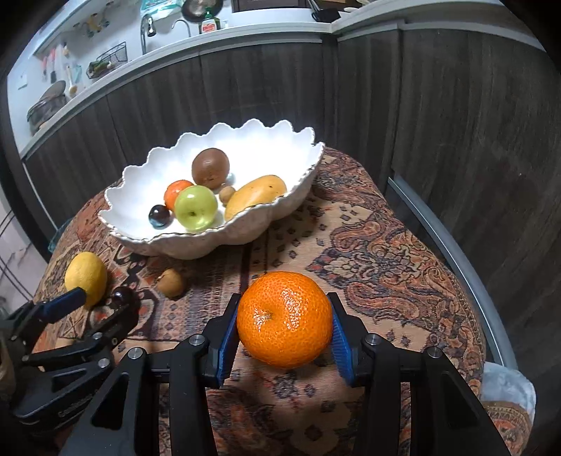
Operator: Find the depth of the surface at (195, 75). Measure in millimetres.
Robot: Its depth is about 507 millimetres.
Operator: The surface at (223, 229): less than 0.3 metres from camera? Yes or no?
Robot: yes
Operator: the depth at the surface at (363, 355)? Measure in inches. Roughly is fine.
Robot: Close to 3 inches.
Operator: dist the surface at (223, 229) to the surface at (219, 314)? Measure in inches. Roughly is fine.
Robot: 3 inches or so.
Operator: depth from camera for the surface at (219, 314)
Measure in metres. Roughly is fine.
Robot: Looks like 0.16 metres.
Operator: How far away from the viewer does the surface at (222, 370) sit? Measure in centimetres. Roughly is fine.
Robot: It's about 6 centimetres away.
